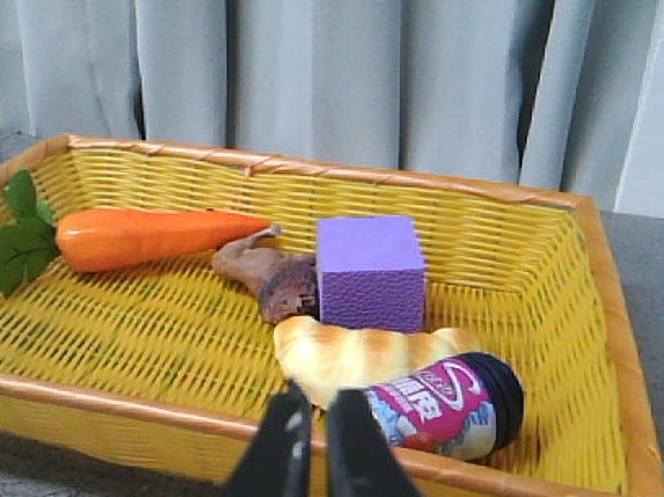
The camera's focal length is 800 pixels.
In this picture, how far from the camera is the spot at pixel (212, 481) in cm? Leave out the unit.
36.8

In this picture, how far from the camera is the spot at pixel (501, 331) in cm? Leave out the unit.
49.8

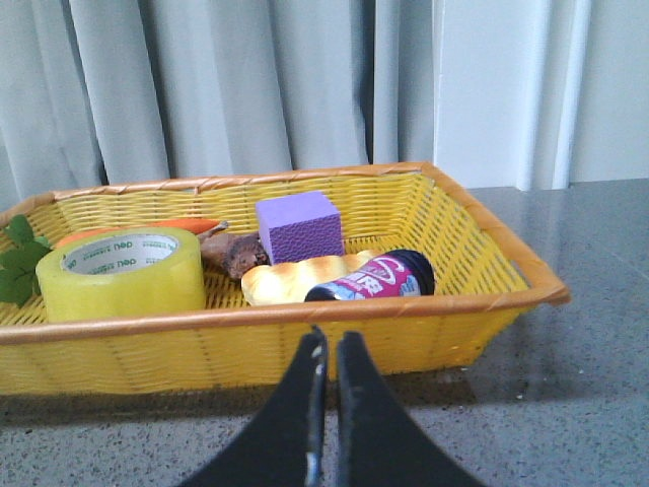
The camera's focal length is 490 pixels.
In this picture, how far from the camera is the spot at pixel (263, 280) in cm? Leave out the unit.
35.7

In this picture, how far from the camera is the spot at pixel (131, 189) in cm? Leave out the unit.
50.1

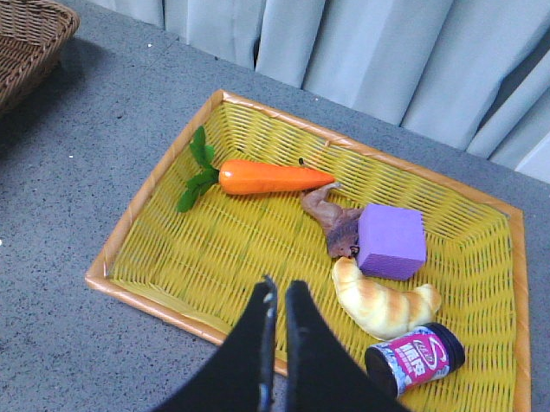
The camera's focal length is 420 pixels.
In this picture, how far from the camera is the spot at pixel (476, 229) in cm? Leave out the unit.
50.3

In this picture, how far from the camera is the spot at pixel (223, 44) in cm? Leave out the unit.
63.0

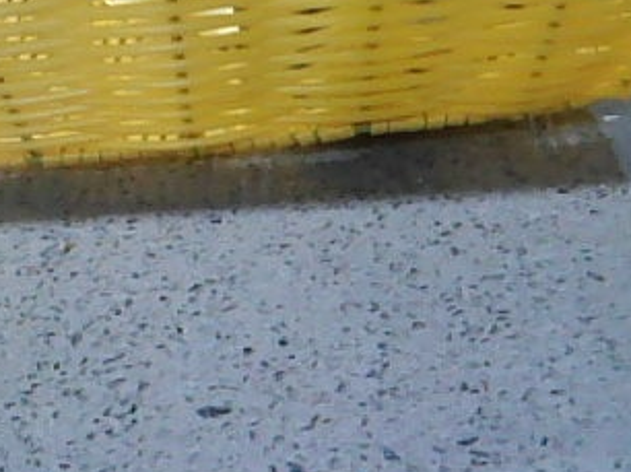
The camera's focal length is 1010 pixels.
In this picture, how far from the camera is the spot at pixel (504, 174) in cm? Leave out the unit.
25.5

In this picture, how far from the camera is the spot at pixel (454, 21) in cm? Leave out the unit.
21.8

